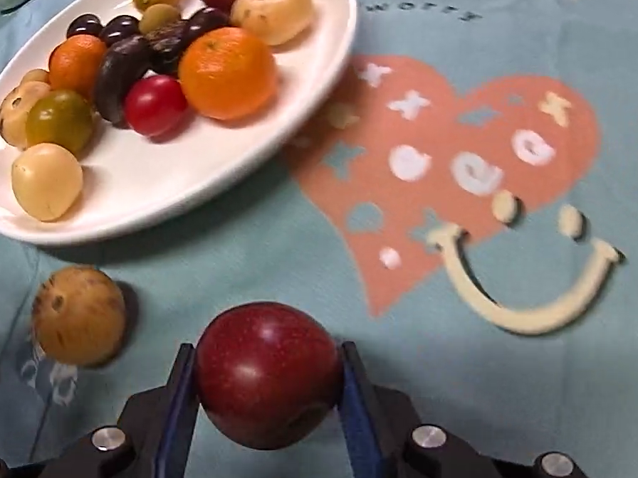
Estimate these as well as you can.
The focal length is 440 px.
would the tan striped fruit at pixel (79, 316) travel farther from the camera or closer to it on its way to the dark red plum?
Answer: closer
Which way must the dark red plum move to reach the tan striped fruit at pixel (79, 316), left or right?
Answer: left
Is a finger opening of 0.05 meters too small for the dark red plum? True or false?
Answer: False.
